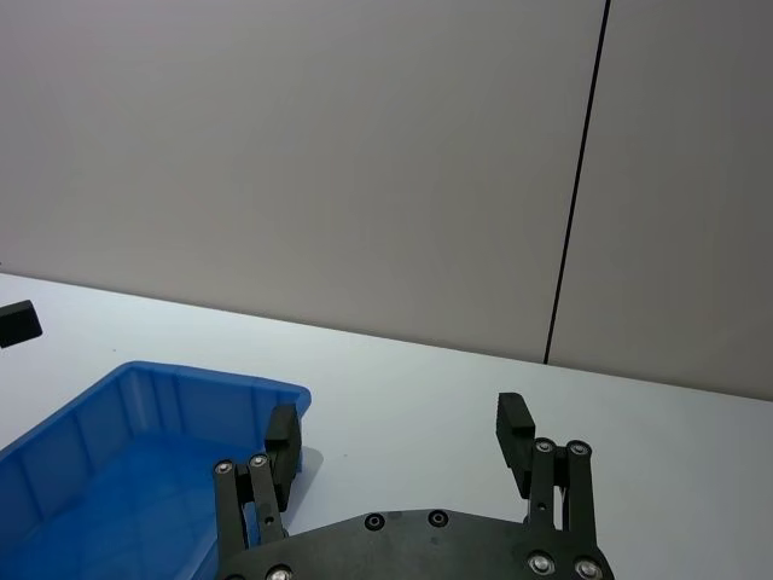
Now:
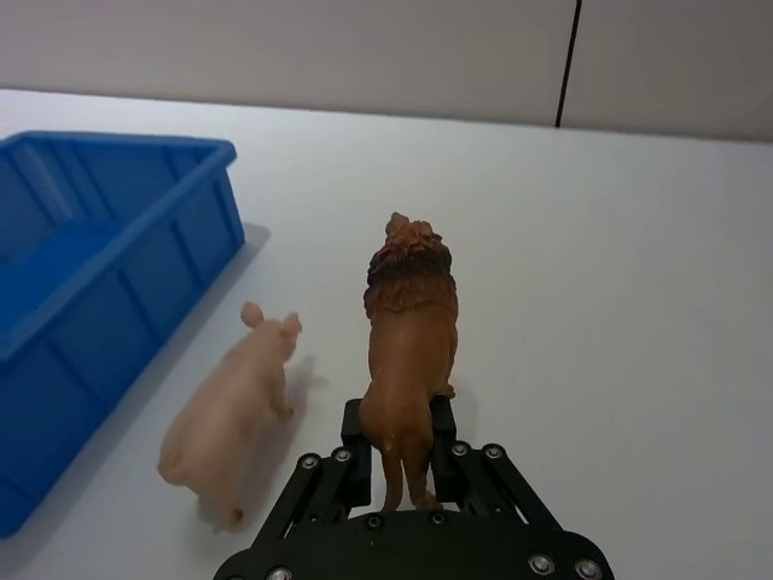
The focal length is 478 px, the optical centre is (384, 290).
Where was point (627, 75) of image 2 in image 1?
[598, 331]
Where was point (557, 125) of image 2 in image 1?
[545, 361]
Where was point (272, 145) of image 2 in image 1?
[312, 364]
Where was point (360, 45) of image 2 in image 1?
[389, 288]
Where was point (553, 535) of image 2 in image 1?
on the gripper
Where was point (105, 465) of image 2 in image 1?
out of view
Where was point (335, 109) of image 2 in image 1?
[361, 330]
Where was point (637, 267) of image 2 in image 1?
[627, 508]
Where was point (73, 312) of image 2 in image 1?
[212, 557]
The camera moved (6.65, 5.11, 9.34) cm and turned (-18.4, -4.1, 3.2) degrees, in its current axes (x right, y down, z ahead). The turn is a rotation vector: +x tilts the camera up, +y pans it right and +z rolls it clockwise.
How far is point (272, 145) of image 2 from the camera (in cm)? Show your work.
Match in image 1: (312, 364)
Lens distortion: small
With the camera's turn undone = (312, 364) rotated by (18.4, 4.1, -3.2) degrees = (347, 212)
Shift in x = 347 - 272 = 75 px
Pixels from centre = 347 - 384 = -37 px
Depth = (focal length * move right - pixels from centre * move ahead) / shift = (478 * 6.65 - (-37) * 9.34) / 75 = (3178.7 - (-345.58)) / 75 = 3524.28 / 75 = 47.0 cm
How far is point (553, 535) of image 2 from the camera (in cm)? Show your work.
Match in image 1: it moves with the camera, so can't triangulate
Depth: about 10.3 cm
